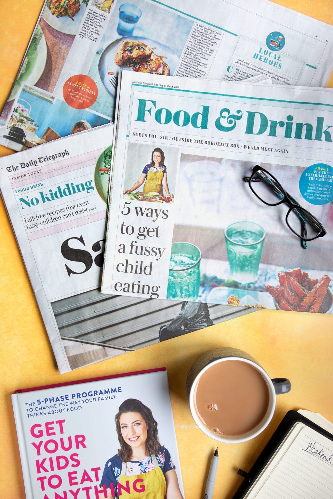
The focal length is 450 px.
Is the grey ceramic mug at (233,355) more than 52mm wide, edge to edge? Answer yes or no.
yes
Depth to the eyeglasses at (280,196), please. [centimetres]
It's roughly 56.0cm from the lens.
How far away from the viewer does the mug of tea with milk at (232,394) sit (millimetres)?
About 516mm from the camera.
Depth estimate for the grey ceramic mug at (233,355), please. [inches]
Estimated at 19.9in.
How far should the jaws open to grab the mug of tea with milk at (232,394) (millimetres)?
101mm, roughly.
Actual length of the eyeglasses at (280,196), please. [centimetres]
My estimate is 11.5cm.
